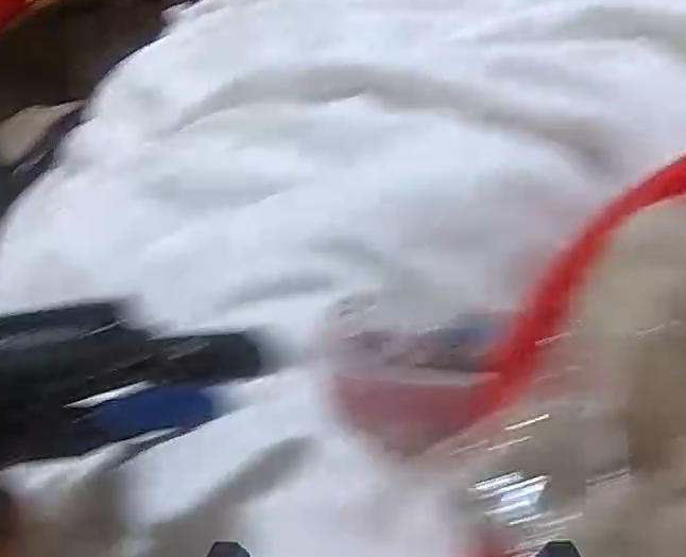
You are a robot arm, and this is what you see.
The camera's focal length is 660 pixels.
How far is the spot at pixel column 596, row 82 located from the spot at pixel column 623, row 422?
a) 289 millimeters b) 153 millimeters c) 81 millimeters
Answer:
a) 289 millimeters
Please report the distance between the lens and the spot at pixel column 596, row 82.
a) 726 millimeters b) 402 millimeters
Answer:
b) 402 millimeters
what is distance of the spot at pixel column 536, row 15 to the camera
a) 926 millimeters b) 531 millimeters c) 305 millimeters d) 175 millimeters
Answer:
b) 531 millimeters
